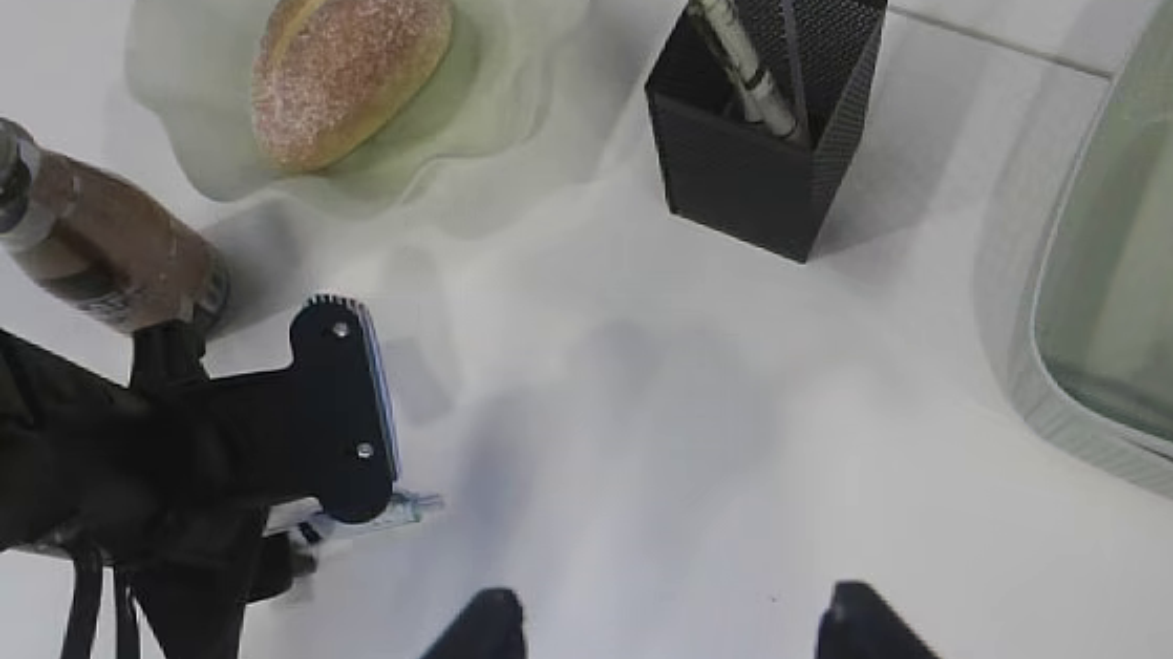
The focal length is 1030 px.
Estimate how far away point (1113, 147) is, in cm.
47.9
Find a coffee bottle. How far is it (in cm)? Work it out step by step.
Location: (108, 248)
Edges: (66, 303), (128, 181)
Apparent size = sqrt((128 - 66)^2 + (303 - 181)^2) = 137 px
Actual size ≈ 5.7 cm
Distance from the camera = focal length * actual size / apparent size = 1030 * 5.7 / 137 = 42.9 cm
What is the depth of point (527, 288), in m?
0.495
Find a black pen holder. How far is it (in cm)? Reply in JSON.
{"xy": [731, 179], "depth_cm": 43.4}
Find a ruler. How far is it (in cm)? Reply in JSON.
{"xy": [792, 40], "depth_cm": 42.9}
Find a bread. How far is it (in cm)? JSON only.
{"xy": [351, 64], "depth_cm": 46.8}
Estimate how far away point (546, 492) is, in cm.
46.7
